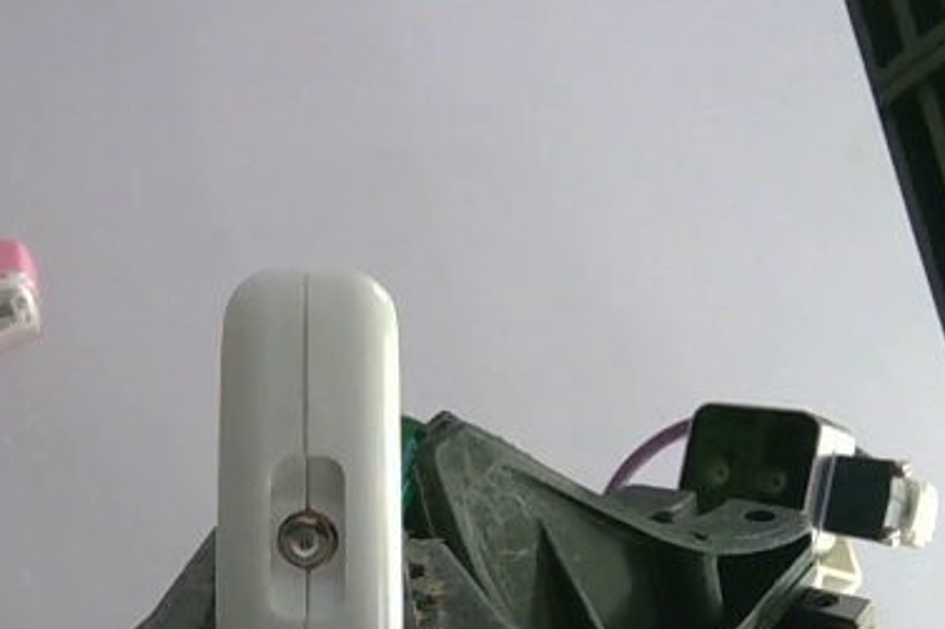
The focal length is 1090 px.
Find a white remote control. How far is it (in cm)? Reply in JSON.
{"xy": [309, 369], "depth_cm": 9.9}
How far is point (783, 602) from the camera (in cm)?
26.3
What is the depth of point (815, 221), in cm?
93.1
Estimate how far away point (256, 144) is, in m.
0.881
